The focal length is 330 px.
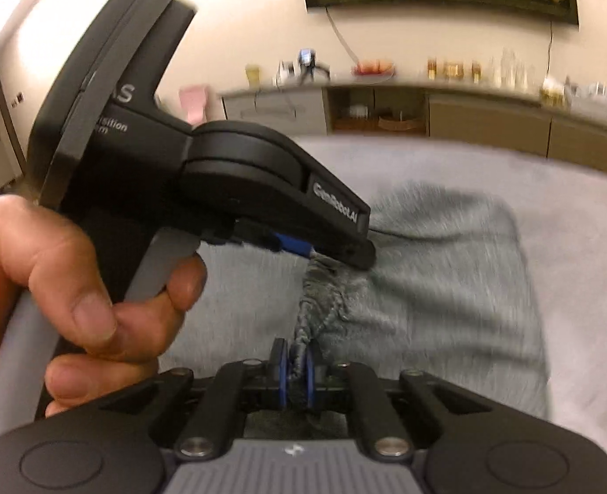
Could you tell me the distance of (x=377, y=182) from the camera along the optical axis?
40.7 cm

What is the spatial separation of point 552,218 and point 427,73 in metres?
1.575

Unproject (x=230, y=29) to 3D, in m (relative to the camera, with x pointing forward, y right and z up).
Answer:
(1.780, -0.464, 1.446)

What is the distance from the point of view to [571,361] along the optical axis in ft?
0.524

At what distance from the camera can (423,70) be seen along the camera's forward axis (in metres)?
1.519

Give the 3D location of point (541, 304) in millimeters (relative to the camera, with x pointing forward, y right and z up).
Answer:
(206, 188, -40)

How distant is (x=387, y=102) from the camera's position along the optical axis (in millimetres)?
1620

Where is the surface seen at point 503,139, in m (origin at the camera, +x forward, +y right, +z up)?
(1.232, 0.902, 0.504)

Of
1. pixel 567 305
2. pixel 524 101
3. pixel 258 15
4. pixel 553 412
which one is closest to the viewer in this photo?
pixel 553 412

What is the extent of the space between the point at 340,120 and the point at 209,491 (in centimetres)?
175.2

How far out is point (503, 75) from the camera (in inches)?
48.80

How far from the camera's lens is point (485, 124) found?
1236mm

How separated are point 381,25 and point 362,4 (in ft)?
0.545

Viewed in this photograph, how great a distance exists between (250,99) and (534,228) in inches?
66.16

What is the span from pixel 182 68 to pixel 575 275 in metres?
2.577

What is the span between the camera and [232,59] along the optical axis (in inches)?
75.51

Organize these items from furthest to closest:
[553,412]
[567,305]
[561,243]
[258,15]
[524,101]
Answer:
[258,15]
[524,101]
[561,243]
[567,305]
[553,412]

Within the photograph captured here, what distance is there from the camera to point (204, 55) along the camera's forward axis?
1966 millimetres

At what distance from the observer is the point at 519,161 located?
42.7 centimetres

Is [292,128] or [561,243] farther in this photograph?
[292,128]

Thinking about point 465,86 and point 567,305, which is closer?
point 567,305

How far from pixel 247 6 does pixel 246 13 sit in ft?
0.157
